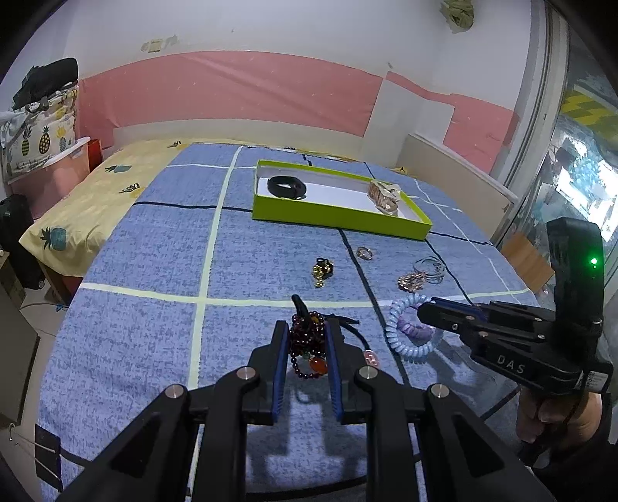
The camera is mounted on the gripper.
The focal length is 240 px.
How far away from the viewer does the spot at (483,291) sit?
It's 297 mm away.
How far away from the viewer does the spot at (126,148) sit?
It's 1074 mm away.
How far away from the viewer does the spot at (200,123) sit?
It's 1187 mm away.
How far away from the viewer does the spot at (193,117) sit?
It's 1150 mm away.
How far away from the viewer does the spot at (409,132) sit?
It's 1384 mm away.
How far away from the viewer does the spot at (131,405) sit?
It's 104 mm away.
